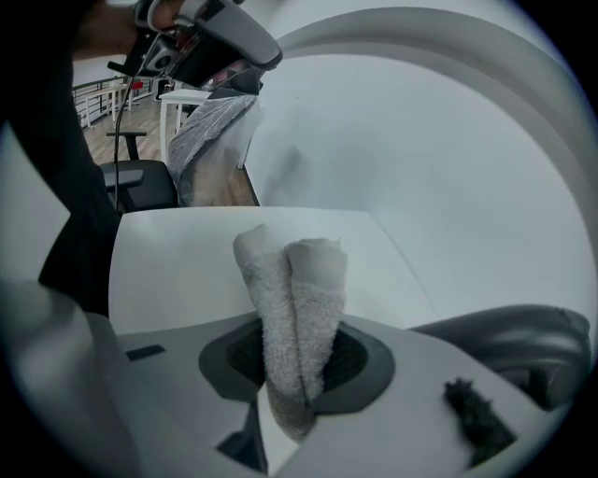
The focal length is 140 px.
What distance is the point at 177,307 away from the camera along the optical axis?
3.91 inches

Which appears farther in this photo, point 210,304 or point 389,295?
point 389,295

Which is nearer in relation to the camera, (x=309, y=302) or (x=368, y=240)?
(x=309, y=302)

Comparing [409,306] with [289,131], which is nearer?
[409,306]

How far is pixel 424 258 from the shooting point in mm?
333

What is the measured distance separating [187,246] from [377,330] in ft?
0.62

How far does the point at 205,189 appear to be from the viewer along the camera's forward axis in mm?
588

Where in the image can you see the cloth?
(294, 299)

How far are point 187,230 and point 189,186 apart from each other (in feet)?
1.81

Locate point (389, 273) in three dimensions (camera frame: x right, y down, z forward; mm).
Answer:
(212, 85, 297)

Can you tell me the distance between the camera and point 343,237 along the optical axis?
11.56 inches

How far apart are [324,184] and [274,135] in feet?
2.45

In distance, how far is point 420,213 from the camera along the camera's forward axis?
33.3cm

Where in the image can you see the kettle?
[509, 342]

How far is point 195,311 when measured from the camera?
0.350 feet

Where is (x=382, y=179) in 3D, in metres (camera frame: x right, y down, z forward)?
(0.280, -0.196, 0.417)

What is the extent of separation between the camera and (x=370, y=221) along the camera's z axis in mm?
421

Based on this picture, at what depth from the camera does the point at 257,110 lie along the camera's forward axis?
42.7 centimetres

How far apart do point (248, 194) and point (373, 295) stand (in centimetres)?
144.3
